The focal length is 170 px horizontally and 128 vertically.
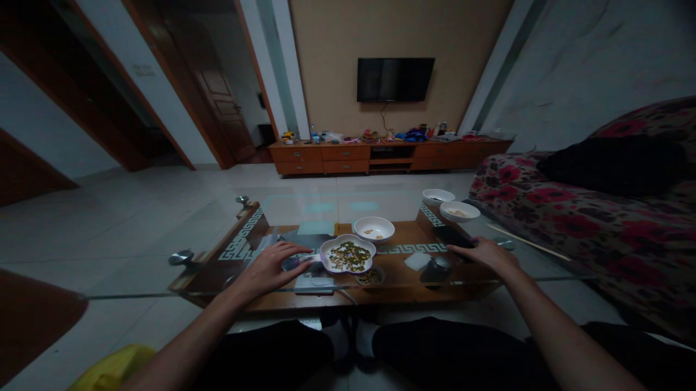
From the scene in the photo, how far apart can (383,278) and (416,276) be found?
145mm

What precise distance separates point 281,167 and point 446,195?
1.688m

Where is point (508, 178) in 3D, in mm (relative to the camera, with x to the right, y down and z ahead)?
(993, -145, 1031)

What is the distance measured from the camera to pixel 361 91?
443.0cm

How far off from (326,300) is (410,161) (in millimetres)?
1861

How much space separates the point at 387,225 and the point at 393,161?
1.578m

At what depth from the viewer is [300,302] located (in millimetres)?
630

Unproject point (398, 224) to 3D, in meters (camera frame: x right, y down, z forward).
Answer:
(0.350, 0.244, 1.105)

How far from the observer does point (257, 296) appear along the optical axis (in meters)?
0.288

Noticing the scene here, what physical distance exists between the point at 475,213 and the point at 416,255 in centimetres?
39.7

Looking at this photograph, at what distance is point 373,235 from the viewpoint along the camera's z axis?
1.741 ft

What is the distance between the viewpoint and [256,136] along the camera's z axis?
11.084ft

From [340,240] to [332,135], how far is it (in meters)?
1.728

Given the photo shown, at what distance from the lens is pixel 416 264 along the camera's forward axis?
0.772 m

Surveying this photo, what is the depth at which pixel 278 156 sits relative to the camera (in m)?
1.765

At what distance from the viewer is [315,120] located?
1924 millimetres

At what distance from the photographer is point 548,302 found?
0.281 metres

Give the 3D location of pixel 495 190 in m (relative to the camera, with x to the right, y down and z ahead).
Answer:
(0.992, -0.046, 1.116)
